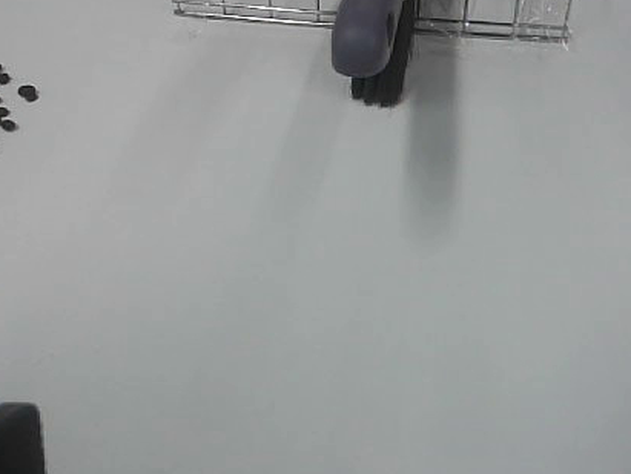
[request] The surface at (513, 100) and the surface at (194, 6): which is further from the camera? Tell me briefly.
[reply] Farther: the surface at (194, 6)
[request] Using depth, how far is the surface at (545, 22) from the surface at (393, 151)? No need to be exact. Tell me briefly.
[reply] Straight line: 18 centimeters.
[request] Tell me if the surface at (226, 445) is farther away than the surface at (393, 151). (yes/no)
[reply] no
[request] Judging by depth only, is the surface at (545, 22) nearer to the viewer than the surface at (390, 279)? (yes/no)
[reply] no
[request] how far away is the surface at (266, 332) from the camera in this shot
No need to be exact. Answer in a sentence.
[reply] It's about 41 centimeters away.
